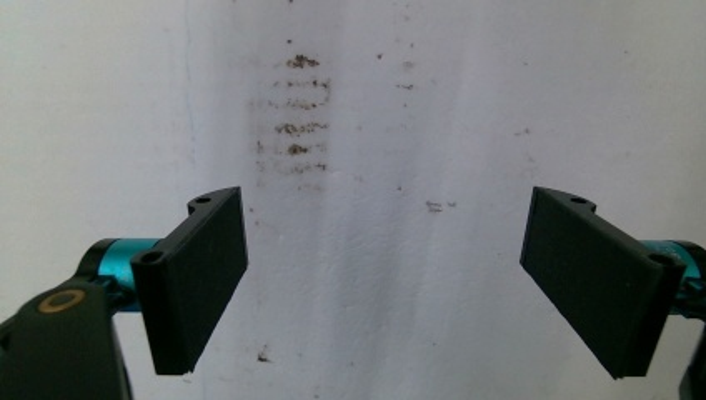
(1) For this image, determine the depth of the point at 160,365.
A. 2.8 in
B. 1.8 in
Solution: A
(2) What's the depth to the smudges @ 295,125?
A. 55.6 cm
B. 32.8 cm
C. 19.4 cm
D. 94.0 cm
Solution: C
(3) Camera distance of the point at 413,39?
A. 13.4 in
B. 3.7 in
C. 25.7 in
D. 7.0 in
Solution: D
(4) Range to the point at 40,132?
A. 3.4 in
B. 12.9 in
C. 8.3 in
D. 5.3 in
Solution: C
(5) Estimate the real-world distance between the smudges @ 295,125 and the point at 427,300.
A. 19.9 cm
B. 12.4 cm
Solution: B
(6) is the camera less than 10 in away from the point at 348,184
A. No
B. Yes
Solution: B
